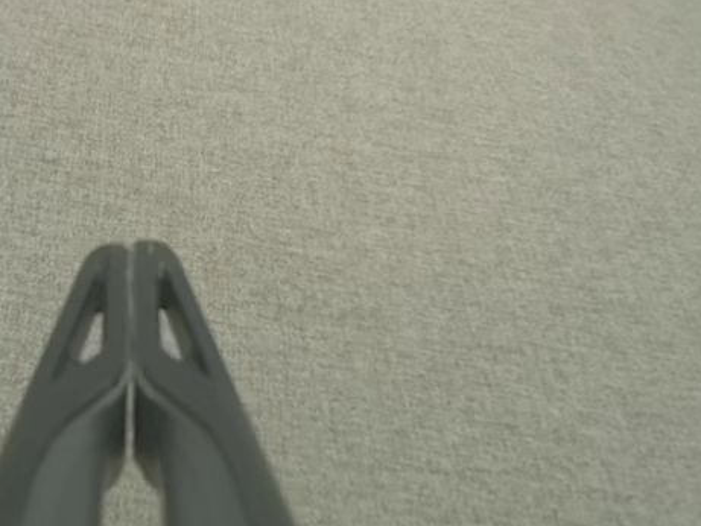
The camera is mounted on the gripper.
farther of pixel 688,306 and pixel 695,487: pixel 688,306
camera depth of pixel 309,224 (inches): 8.0
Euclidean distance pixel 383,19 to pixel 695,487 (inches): 7.0
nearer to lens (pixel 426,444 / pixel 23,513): pixel 23,513
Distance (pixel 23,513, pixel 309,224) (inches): 5.9
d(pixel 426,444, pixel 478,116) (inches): 4.9
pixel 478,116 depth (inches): 10.3
